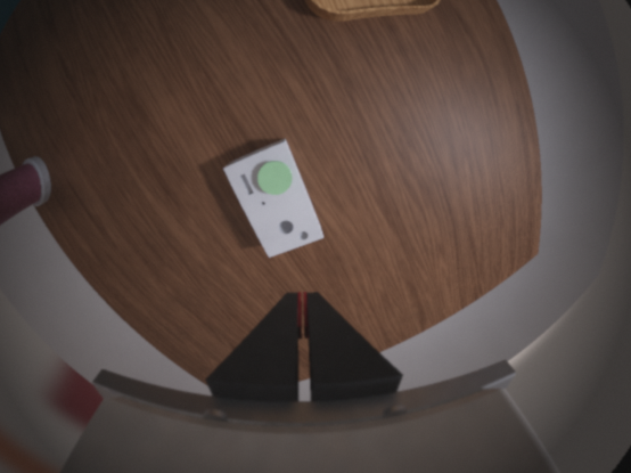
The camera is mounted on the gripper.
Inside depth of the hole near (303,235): 0.7 cm
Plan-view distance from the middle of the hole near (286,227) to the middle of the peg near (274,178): 6.2 cm
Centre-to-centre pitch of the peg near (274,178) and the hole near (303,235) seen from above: 7.9 cm
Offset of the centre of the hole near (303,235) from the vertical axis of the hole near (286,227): 2.4 cm
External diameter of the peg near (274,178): 3.7 cm
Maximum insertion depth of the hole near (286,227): 1.4 cm
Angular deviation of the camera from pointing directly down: 29 deg
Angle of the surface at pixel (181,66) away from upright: 90 deg
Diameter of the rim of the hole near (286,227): 1.8 cm
